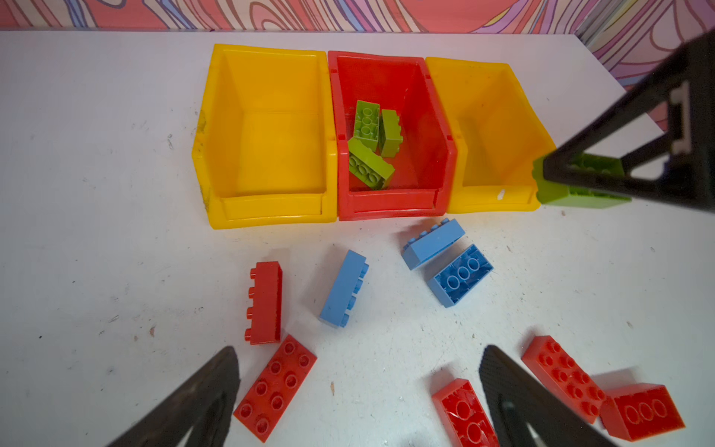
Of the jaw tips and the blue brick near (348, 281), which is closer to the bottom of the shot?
the jaw tips
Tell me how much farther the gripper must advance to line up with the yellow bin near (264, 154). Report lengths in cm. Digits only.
24.9
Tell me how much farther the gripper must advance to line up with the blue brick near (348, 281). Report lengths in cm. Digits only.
12.1
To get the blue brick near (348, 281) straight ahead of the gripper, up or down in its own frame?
down
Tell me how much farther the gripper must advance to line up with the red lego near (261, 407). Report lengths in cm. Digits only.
5.2
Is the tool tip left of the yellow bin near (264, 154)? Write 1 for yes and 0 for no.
0
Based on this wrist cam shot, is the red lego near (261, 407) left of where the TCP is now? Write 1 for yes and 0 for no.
1
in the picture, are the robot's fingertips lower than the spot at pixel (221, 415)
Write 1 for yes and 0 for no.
0
